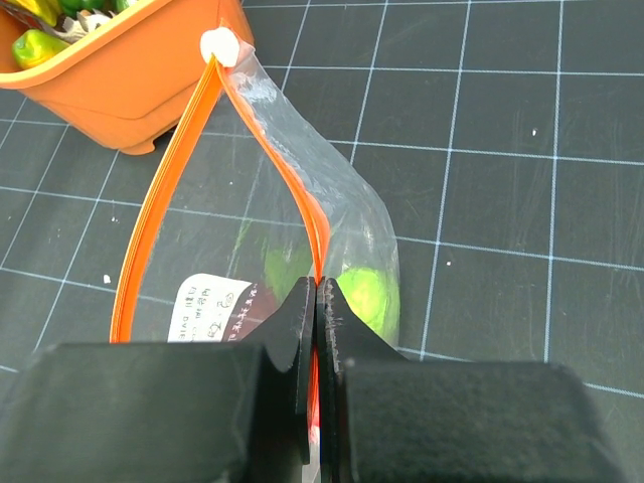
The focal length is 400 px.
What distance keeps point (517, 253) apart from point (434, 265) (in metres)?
0.079

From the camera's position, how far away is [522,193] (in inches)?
15.55

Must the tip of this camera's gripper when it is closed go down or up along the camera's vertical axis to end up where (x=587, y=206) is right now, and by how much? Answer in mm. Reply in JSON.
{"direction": "up", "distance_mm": 51}

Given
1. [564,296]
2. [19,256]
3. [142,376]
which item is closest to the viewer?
[142,376]

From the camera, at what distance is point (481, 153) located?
41.9 centimetres

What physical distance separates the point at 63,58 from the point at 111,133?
11.2 centimetres

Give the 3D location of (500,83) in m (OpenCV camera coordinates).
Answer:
(0.200, -0.179, 0.442)

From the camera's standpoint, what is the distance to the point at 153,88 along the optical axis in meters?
0.429

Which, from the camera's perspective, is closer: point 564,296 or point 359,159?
point 564,296

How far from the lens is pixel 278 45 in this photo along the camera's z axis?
1.738 feet

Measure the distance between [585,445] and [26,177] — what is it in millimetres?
679

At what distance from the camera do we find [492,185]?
1.326 ft

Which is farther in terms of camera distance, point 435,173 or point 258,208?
point 258,208

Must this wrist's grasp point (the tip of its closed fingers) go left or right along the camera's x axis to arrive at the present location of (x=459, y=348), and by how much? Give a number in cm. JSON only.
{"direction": "right", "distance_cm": 12.7}

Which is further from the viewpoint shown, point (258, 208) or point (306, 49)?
point (306, 49)

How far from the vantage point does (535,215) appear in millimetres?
385

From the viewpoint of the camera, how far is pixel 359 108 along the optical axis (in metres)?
0.469

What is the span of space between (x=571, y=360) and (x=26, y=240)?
0.630m

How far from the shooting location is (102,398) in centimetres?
3.2

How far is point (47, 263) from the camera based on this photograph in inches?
19.11

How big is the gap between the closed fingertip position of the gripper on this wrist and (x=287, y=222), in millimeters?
307

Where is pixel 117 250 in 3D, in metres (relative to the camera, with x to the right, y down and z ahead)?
(-0.248, 0.011, 0.471)

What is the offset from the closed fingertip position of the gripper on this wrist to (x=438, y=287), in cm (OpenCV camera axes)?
(11.4, 2.7, 23.2)

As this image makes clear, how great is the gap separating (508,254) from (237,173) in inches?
12.66

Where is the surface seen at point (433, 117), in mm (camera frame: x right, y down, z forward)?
(124, -140, 445)

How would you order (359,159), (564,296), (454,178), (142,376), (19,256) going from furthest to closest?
(19,256)
(359,159)
(454,178)
(564,296)
(142,376)

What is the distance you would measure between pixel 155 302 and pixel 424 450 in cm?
47.6
